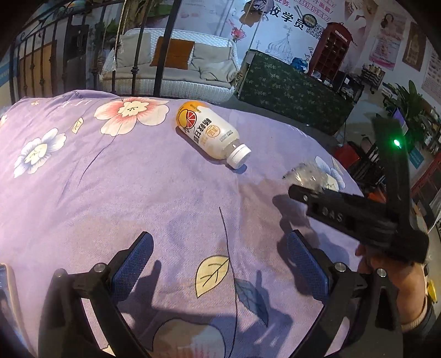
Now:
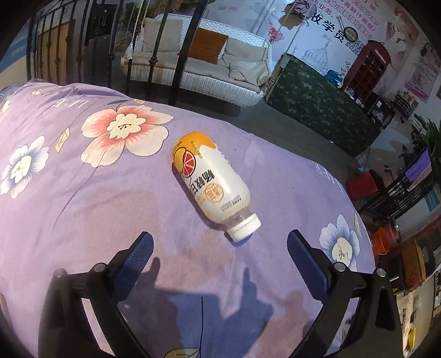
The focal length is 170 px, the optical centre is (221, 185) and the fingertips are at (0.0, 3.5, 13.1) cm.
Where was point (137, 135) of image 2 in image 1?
[145, 112]
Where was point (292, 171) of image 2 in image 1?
[267, 128]
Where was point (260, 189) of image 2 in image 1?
[245, 139]
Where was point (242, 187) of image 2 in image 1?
[231, 127]
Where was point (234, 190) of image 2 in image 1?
[227, 127]
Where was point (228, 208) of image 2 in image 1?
[225, 139]
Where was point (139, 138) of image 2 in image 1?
[147, 113]
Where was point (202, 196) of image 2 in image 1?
[205, 136]
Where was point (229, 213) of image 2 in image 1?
[226, 143]
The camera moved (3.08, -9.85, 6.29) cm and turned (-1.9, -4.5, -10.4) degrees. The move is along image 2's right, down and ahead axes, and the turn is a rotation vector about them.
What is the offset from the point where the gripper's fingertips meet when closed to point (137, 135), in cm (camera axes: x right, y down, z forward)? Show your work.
Same point in image 1: (145, 112)
Lens distortion: too large to triangulate
Depth by eye ≈ 23.1 cm
Right of the camera ≈ -13.1 cm
Down from the camera ≈ -7.8 cm
From the fingertips = (right, down, depth) - fingertips = (-13.1, -7.8, 23.1) - (0.0, 3.5, 13.1) = (-13.1, -11.3, 10.0) cm
Would the fingertips close on that exact spot? no
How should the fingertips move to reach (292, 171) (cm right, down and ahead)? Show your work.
Same point in image 1: (267, 128)
Lens distortion: too large to triangulate
Depth by eye ≈ 29.9 cm
Right of the camera ≈ 13.2 cm
Down from the camera ≈ -2.5 cm
From the fingertips = (right, down, depth) - fingertips = (13.2, -2.5, 29.9) - (0.0, 3.5, 13.1) = (13.2, -6.0, 16.8) cm
Would the fingertips close on that exact spot? no
